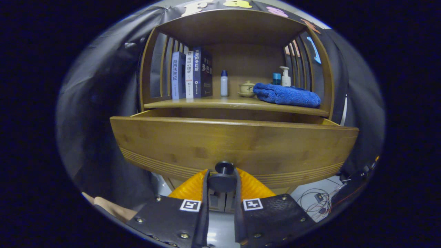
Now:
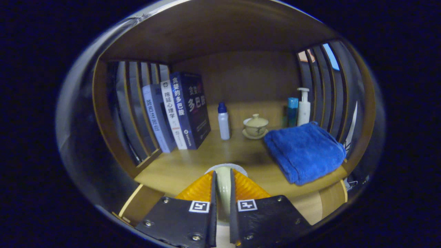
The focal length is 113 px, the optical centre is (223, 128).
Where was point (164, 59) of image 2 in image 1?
[188, 42]
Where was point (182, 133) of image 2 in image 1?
[193, 83]
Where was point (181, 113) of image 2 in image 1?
[196, 69]
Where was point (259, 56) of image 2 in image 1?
[255, 47]
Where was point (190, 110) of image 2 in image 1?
[202, 70]
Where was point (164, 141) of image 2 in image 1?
[177, 88]
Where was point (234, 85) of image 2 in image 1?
[235, 64]
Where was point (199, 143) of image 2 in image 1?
[203, 96]
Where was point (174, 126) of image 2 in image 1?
[188, 79]
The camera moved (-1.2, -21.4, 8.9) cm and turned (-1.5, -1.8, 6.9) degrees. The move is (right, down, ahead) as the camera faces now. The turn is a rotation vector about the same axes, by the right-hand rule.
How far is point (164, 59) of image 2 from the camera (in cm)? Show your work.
In image 1: (188, 42)
Lens distortion: too large to triangulate
Depth ≈ 29.6 cm
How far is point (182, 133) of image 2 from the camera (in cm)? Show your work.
In image 1: (193, 83)
Lens distortion: too large to triangulate
Depth ≈ 31.7 cm
